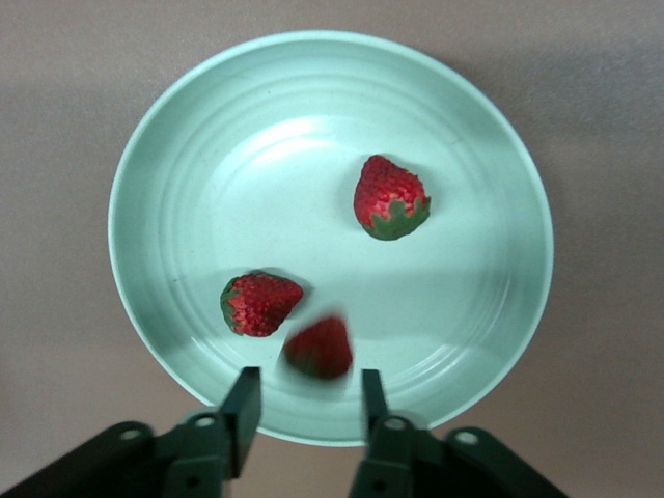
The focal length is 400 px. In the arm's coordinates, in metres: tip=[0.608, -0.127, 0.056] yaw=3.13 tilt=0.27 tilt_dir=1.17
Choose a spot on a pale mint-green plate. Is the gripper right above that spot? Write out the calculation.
Pale mint-green plate: at (187, 136)
Where the gripper would land: (321, 355)
Error right in the picture: about -0.056 m
Error up in the picture: about 0.105 m
Picture right, in the arm's axes = (cos(yaw), sin(yaw)) = (cos(3.13), sin(3.13)) = (-1.000, 0.012)
Picture up, in the arm's axes = (-sin(yaw), cos(yaw)) = (-0.012, -1.000)
Move = error right * picture right + error up * picture up = -0.056 * (-1.000, 0.012) + 0.105 * (-0.012, -1.000) = (0.055, -0.106) m
New position = tip + move = (0.608, -0.127) + (0.055, -0.106) = (0.663, -0.233) m
Distance to move = sqrt(0.055^2 + (-0.106)^2) = 0.119 m
Lined up (within 0.02 m)? 0.119 >= 0.02, so no
